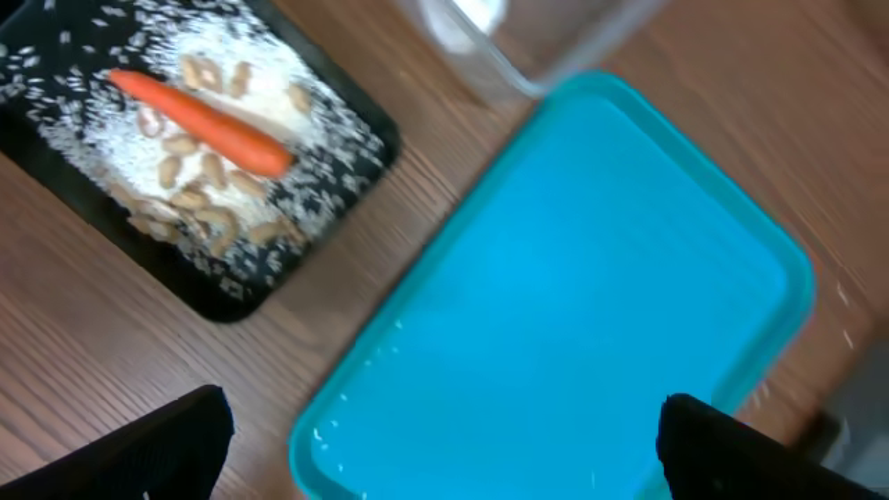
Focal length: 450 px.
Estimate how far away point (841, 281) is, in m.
0.43
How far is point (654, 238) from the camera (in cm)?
38.9
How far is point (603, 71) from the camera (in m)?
0.38
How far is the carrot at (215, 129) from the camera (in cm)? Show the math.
Actual size ≈ 13.6 cm
Edge pixels: (110, 71), (286, 169)
Apparent size = √((286 - 110)² + (169 - 71)²) = 201 px
Depth = focal length × actual size / apparent size = 450 × 13.6 / 201 = 30.4 cm
